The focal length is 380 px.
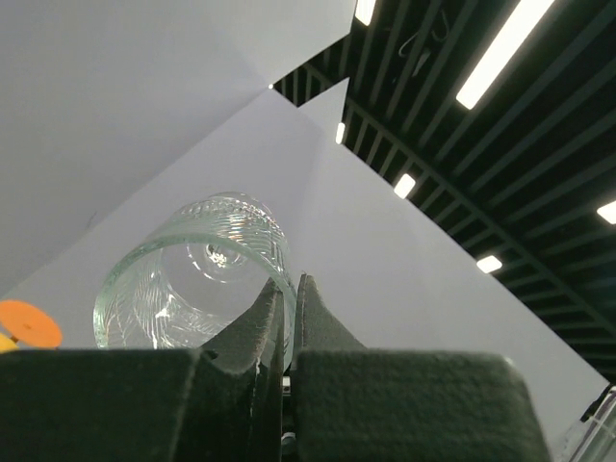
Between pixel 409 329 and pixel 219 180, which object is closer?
pixel 409 329

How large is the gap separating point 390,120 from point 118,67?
249.2cm

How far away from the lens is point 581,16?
57.93 inches

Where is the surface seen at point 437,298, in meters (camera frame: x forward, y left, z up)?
(0.795, -0.267, -0.133)

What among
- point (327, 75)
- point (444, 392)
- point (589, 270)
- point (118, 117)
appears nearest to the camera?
point (444, 392)

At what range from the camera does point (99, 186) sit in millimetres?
768

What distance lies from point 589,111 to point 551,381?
1.515m

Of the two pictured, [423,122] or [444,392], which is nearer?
[444,392]

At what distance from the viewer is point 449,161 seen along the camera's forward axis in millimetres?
2677

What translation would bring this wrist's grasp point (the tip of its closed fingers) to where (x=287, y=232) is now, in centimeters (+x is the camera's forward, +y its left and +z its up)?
(68.6, 4.6, 2.6)

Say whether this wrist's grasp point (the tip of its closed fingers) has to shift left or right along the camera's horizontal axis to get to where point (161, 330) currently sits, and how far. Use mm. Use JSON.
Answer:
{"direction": "left", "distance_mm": 54}

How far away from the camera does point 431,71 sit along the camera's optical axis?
220.7 centimetres

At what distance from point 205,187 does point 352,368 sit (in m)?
0.885

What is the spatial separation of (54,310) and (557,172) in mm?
2388

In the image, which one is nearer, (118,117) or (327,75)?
(118,117)

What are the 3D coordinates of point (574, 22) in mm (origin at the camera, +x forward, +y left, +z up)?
(1503, -1059, 858)

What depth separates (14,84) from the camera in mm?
499

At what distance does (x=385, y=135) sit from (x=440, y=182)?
0.555 meters

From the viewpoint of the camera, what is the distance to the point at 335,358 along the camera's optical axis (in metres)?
0.033

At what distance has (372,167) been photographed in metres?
3.463

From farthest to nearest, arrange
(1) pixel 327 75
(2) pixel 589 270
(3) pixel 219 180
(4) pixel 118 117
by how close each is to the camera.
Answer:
(1) pixel 327 75
(2) pixel 589 270
(3) pixel 219 180
(4) pixel 118 117

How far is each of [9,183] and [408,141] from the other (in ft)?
8.700

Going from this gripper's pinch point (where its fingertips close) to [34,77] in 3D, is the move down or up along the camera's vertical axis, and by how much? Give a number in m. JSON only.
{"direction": "up", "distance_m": 0.235}

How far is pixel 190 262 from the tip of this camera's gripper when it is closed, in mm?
61

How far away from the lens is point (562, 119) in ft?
6.022

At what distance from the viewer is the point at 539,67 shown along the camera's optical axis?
1.726 meters

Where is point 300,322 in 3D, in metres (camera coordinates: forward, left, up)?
(0.096, 0.003, -0.022)
